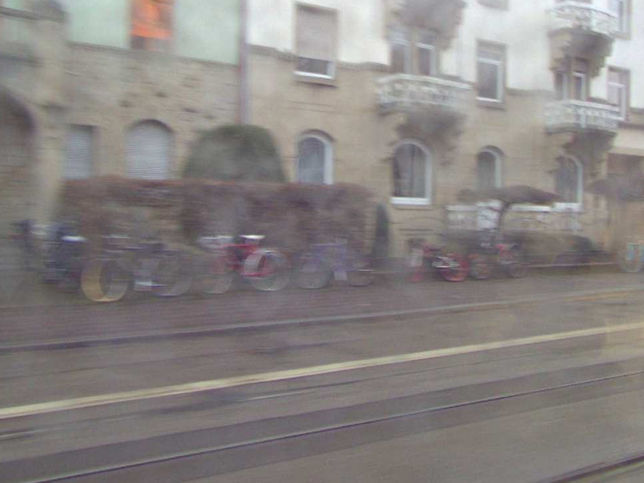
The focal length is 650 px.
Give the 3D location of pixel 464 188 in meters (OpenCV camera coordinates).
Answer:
(4.25, -1.55, 19.73)

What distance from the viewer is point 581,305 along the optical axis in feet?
36.8

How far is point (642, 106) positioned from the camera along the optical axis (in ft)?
91.8

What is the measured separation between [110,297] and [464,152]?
15544 millimetres

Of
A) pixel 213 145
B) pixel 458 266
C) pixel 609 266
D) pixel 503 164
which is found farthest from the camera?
pixel 503 164

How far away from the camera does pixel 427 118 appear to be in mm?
21304

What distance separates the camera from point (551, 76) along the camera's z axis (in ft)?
80.4

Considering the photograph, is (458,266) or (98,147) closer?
(458,266)

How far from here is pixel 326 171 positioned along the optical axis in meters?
20.0

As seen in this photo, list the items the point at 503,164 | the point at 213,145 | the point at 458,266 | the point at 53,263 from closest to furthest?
the point at 53,263 → the point at 213,145 → the point at 458,266 → the point at 503,164

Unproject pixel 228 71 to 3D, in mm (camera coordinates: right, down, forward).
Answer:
(-2582, -4505, 17616)

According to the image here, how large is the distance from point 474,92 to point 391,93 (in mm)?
5118

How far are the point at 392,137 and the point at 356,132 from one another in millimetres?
1123

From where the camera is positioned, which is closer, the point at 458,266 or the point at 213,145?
the point at 213,145

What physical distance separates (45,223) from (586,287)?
10356 mm

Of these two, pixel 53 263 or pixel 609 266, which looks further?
pixel 609 266

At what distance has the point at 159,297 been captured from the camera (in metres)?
10.5

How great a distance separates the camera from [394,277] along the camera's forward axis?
1341cm

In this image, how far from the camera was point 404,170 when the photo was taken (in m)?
22.2

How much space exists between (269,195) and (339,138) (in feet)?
27.6

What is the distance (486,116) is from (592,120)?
4.17 metres

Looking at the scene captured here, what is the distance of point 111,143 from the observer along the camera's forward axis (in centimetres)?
1605

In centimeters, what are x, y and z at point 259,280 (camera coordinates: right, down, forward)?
(-114, 68, 1171)
